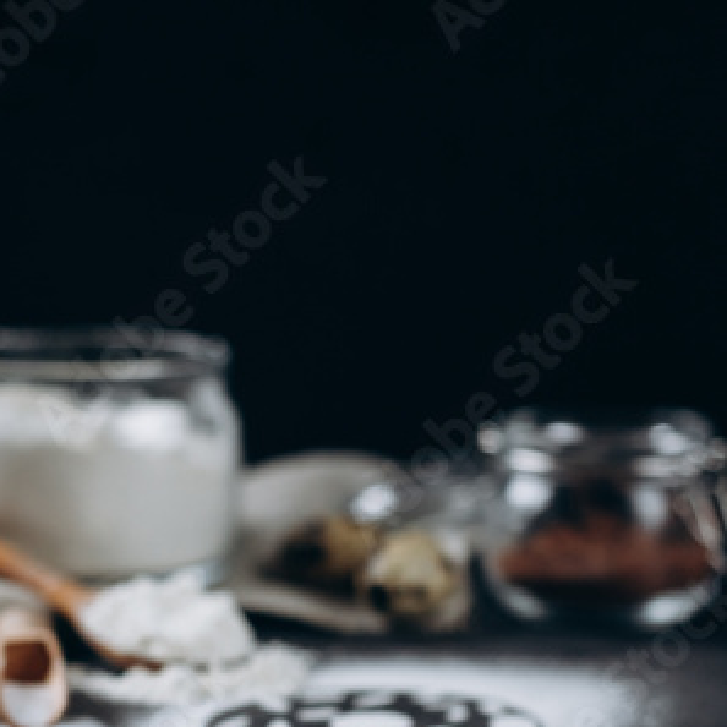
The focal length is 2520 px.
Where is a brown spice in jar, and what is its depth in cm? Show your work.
Location: (605, 561)
Edge pixels: (498, 561), (713, 561)
Apparent size = 713 - 498 = 215 px
True size: about 7.5 cm
Depth = focal length * true size / apparent size = 2520 * 7.5 / 215 = 87.9 cm
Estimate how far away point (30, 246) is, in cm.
104.7
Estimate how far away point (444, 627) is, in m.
0.91
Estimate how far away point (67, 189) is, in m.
1.04
